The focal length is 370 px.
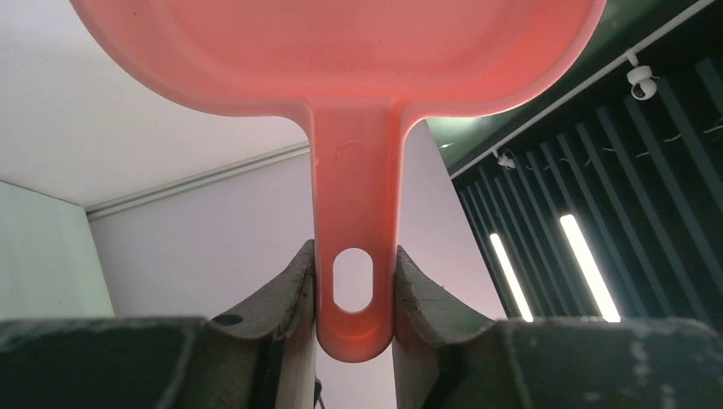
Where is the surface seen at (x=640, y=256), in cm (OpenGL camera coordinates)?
(148.7, -27.3, -194.6)

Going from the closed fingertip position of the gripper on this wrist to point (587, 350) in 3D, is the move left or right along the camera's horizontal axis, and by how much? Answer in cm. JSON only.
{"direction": "right", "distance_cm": 2.2}

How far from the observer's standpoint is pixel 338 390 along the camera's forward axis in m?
0.905

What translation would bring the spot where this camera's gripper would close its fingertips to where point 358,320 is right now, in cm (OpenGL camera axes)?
(0.0, -2.0, 3.0)

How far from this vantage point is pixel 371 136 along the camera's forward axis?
10.3 centimetres

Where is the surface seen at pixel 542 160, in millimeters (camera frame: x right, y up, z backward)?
(1225, 310, -2493)

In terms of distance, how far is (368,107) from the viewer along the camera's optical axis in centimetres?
10.0

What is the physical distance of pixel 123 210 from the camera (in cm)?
91.9

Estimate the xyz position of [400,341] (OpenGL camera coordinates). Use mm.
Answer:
(10, -35, -95)

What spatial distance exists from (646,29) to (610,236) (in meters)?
1.082

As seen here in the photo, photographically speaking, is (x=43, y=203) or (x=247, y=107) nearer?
(x=247, y=107)

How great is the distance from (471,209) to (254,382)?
10.395ft

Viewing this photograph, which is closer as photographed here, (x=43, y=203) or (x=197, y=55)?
(x=197, y=55)

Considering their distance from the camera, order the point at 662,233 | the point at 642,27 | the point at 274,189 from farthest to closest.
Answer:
1. the point at 662,233
2. the point at 642,27
3. the point at 274,189

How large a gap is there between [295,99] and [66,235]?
87.7 centimetres

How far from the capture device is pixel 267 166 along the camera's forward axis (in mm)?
1003

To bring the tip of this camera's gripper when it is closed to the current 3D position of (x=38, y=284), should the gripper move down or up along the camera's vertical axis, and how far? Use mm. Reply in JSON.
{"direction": "down", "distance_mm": 115}

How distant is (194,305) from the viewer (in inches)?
35.88

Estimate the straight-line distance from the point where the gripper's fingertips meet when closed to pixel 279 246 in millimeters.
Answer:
856

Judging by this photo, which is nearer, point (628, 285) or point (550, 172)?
point (628, 285)

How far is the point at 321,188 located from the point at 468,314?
5.4cm

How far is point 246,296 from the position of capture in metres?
0.936

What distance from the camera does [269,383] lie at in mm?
57

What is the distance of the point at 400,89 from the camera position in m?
0.103

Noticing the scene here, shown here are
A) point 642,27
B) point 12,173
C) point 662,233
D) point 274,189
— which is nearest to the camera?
point 12,173

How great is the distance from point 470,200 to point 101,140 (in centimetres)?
282.9

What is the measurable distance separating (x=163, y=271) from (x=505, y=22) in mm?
993
